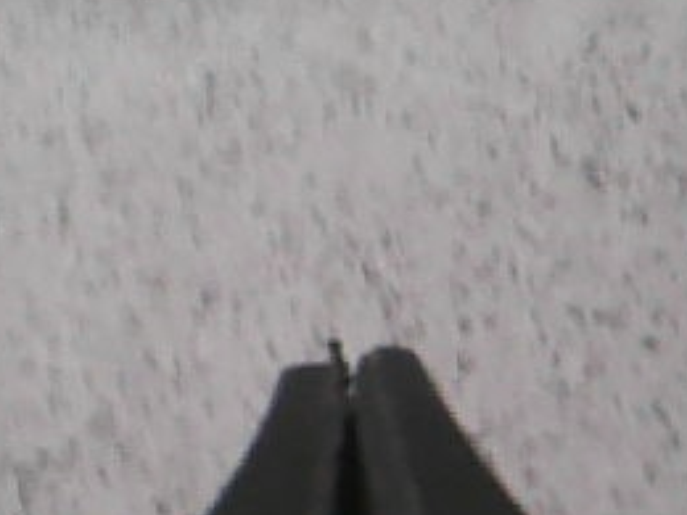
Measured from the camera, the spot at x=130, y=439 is 173 millimeters away.
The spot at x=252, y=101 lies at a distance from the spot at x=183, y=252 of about 39 millimeters.
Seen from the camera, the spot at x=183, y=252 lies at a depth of 198 millimeters.
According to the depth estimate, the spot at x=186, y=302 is 190 millimeters from the camera.
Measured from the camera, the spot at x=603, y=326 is 185 millimeters away.
